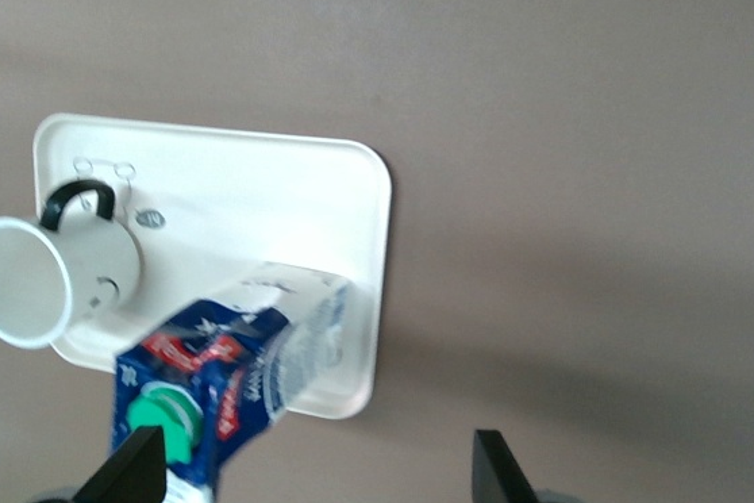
**gripper needs to back off from the black handle — up or down in the frame? Format: JSON**
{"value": "down"}

**In this view, are the fingertips located to the left of the black handle? Format: JSON**
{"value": false}

**In this view, are the fingertips located to the left of the white cup? Format: JSON**
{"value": false}

**Would a 12 inches advance of the gripper push its fingertips past the spot where they're even with the black handle? Format: JSON**
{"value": true}

